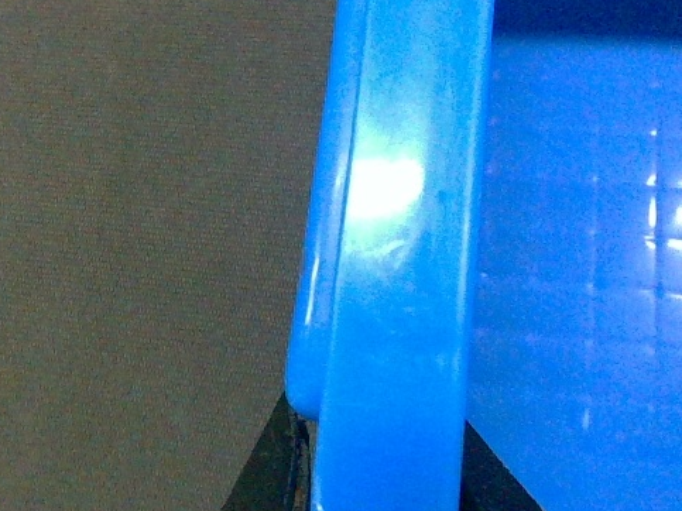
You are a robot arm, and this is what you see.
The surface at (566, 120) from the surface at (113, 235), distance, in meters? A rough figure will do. They're about 0.20 meters apart.
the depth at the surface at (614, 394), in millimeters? Maybe 215 millimeters.
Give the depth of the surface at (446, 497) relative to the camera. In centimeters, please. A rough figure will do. Roughly 6 centimeters.
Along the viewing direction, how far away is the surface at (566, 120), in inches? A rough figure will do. Approximately 10 inches.
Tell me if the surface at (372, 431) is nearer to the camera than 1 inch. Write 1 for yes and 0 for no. 0
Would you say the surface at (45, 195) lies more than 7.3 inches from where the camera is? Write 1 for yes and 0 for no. 1
